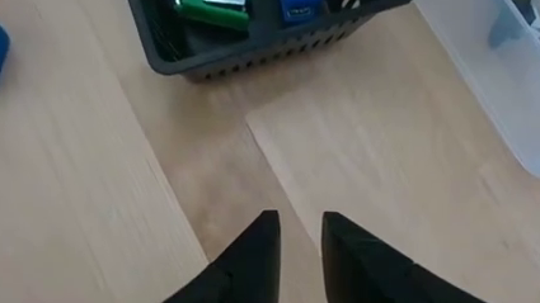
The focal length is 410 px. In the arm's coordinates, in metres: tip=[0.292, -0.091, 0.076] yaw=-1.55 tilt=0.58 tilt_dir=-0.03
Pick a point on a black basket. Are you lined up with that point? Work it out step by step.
Black basket: pixel (165, 53)
Where the gripper would land: (280, 239)
Gap right in the picture ≈ -0.050 m
Gap up in the picture ≈ 0.074 m
Picture right, in the arm's axes = (cos(yaw), sin(yaw)) = (cos(-1.55), sin(-1.55)) = (0.021, -1.000)
Picture up, in the arm's axes = (-sin(yaw), cos(yaw)) = (1.000, 0.021)
Move = gap right × picture right + gap up × picture up = -0.050 × (0.021, -1.000) + 0.074 × (1.000, 0.021) = (0.073, 0.052) m
Target = tip + move = (0.292, -0.091) + (0.073, 0.052) = (0.365, -0.039) m
Length of the move = √(0.073² + 0.052²) = 0.090 m
Lined up (within 0.02 m)? 0.090 ≥ 0.02, so no
